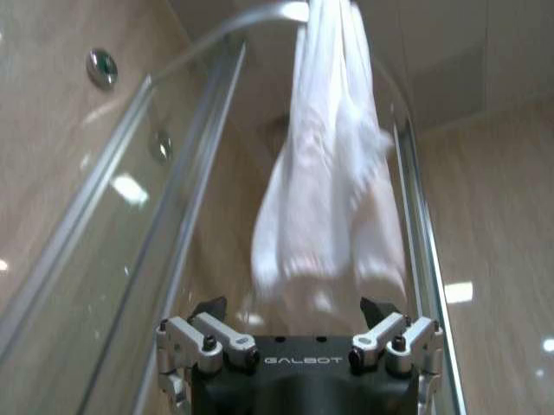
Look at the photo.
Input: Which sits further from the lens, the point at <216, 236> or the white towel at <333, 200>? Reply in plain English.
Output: I'd go with the point at <216, 236>.
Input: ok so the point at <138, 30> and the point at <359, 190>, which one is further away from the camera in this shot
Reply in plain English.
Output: It would be the point at <138, 30>.
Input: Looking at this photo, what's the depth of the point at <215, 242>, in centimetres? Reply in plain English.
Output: The point at <215, 242> sits about 127.4 cm away.
